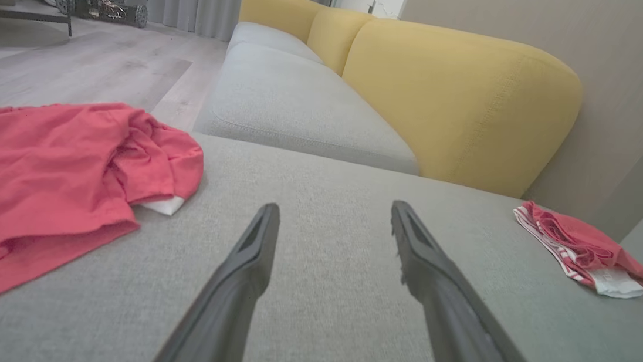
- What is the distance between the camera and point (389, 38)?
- approximately 114.8 cm
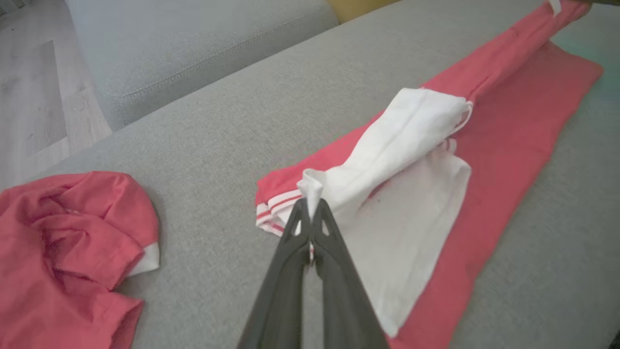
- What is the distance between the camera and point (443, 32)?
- approximately 33.5 cm
